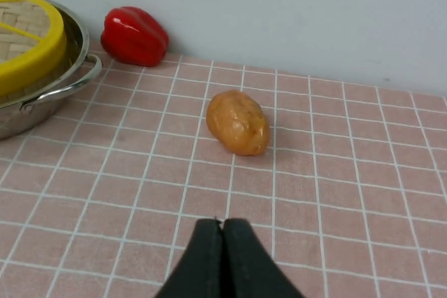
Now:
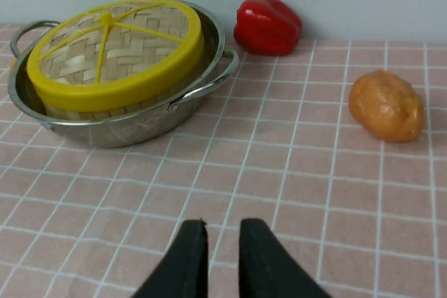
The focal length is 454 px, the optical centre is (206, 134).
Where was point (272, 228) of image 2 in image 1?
[125, 235]
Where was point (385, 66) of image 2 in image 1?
[242, 87]
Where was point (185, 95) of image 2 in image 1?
[40, 96]
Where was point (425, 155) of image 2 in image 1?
[269, 168]
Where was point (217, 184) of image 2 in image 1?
[71, 190]
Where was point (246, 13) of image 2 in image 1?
[114, 21]
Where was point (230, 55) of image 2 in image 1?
[92, 60]
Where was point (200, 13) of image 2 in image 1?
[64, 14]
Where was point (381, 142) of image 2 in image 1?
[233, 155]
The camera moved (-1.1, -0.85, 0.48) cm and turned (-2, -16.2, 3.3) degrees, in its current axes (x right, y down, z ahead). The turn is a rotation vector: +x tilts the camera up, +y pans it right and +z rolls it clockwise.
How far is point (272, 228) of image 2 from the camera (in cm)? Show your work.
In image 1: (125, 235)
Lens distortion: small
With the camera's turn undone = (125, 235) rotated by (2, 16.2, -3.3) degrees = (260, 218)
Shift in x = 260 − 272 = -12 px
Pixels from centre = 260 − 206 = 54 px
Depth = (focal length × move right − pixels from centre × move ahead) ÷ shift = (454 × (-1.1) − 54 × 0.48) ÷ (-12) = (-499.4 − 25.92) ÷ (-12) = -525.32 ÷ (-12) = 43.8 cm
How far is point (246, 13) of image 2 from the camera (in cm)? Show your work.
In image 1: (114, 21)
Lens distortion: small
With the camera's turn undone = (114, 21) rotated by (2, 16.2, -3.3) degrees = (237, 8)
Shift in x = 237 − 246 = -9 px, too small to triangulate
Depth by eye ≈ 62.6 cm
